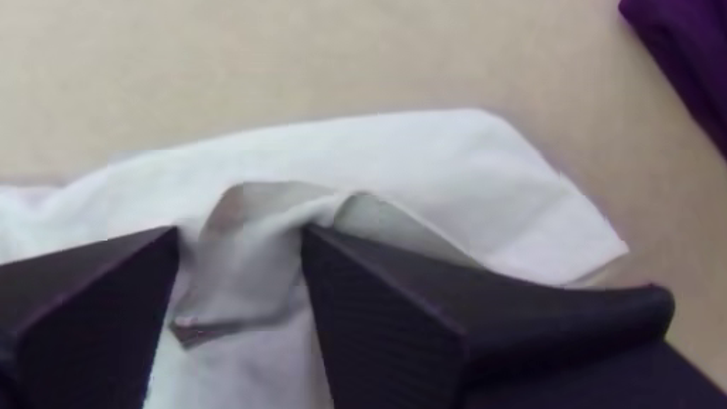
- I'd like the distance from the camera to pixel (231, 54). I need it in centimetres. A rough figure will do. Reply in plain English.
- Approximately 14 cm.
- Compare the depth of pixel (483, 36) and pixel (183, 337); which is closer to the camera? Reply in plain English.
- Pixel (183, 337), it seems.
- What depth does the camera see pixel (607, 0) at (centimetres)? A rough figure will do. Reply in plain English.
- I'd estimate 15 cm.
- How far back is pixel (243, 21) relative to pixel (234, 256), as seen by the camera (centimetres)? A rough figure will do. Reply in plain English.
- 2 cm more distance.
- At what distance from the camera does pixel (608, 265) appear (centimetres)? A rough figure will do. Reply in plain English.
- 14 cm from the camera.
